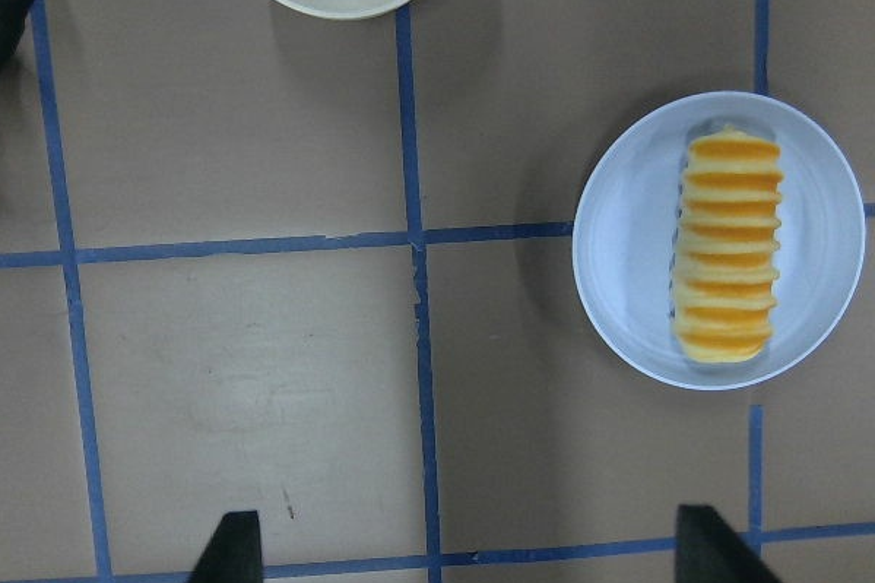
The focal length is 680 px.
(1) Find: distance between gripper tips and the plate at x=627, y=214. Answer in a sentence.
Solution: The plate at x=627, y=214 sits 35.5 centimeters from the gripper's fingertips.
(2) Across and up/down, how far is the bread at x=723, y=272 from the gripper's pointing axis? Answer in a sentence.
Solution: The sideways and vertical offset from the gripper's axis to the bread at x=723, y=272 is 19.5 centimeters right and 3.1 centimeters up.
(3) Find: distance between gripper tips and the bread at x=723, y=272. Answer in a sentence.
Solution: The bread at x=723, y=272 sits 35.4 centimeters from the gripper's fingertips.
